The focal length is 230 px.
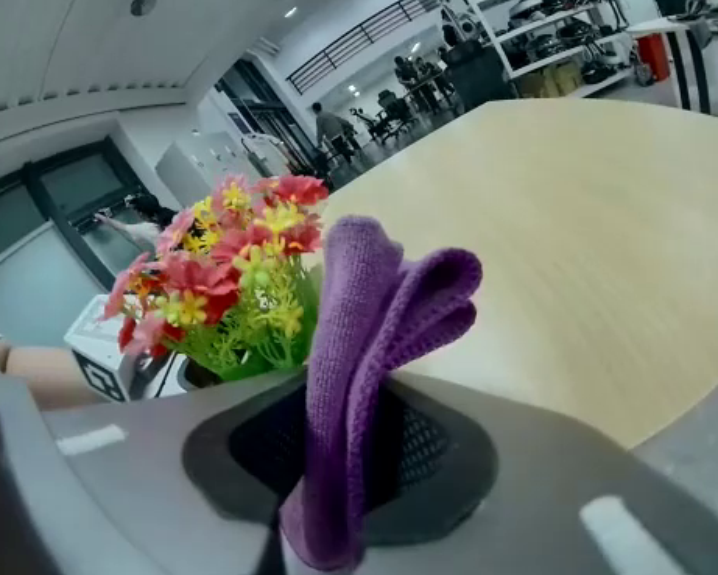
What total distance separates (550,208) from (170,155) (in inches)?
101.46

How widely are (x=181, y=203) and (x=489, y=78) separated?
10.200 feet

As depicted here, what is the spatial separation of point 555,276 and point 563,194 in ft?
0.447

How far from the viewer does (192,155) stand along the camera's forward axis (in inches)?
64.15

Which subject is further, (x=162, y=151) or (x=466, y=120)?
(x=162, y=151)

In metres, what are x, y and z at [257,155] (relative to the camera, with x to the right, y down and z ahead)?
(-1.459, -1.869, 2.862)

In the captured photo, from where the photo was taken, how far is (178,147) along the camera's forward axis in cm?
151.1

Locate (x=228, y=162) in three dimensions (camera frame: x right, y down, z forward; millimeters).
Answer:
(-1395, -1289, 2064)

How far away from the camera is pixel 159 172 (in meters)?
1.640

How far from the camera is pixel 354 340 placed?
8.5cm

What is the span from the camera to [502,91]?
1464 millimetres

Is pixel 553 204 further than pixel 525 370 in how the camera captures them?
Yes

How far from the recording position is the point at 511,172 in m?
0.322

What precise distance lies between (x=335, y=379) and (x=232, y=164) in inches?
109.79

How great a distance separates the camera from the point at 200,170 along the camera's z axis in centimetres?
167.2

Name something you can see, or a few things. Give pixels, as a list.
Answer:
- railing (362, 38)

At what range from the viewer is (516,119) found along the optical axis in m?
0.448

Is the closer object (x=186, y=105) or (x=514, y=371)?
(x=514, y=371)
